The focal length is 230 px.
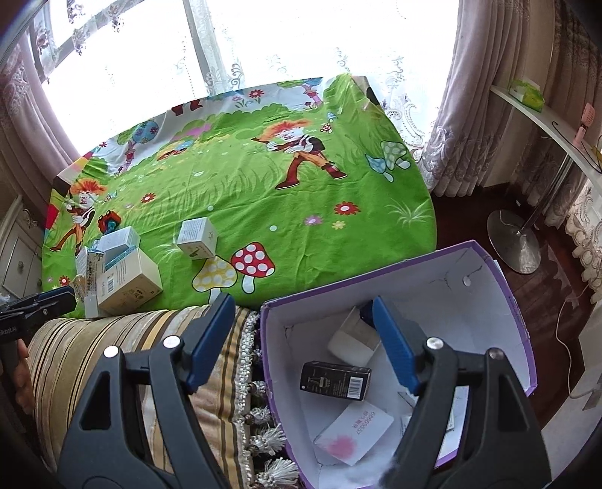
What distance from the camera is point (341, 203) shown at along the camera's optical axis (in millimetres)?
334

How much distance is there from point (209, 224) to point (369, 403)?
317 mm

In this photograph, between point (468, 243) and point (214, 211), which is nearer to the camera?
point (468, 243)

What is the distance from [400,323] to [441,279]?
327 mm

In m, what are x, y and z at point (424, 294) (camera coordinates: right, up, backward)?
(0.197, -0.100, -0.336)

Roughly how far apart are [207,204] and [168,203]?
9.6 cm

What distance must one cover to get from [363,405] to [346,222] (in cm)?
24.7

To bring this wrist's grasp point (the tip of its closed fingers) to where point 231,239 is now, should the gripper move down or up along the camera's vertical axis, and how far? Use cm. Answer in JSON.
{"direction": "up", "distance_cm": 2.8}

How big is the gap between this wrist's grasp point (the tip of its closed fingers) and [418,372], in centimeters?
7.8

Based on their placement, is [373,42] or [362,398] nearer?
[362,398]

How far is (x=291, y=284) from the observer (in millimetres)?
266

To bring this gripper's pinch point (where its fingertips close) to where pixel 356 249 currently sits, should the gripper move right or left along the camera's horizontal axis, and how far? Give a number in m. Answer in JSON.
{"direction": "right", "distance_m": 0.063}

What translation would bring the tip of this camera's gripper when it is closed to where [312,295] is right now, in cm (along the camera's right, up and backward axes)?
(0.7, -3.4, -12.7)

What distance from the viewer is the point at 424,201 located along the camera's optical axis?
311 millimetres

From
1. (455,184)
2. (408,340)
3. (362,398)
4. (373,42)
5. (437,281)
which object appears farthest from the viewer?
(455,184)

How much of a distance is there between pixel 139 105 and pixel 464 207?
62.10 inches

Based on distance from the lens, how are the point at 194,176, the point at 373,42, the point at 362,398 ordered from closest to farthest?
the point at 362,398
the point at 194,176
the point at 373,42

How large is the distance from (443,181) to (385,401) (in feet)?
3.270

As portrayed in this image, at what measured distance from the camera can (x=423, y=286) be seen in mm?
342

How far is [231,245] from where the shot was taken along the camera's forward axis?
309mm

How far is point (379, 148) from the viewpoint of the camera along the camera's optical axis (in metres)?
0.363

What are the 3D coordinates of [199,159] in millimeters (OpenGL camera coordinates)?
(-235, 167, -464)

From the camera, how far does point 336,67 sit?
24.38 inches

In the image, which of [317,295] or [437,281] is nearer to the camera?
[317,295]

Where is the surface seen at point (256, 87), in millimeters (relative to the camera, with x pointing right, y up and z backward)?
(-149, 450, -601)

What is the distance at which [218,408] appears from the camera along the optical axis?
135mm

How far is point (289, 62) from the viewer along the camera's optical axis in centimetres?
58.9
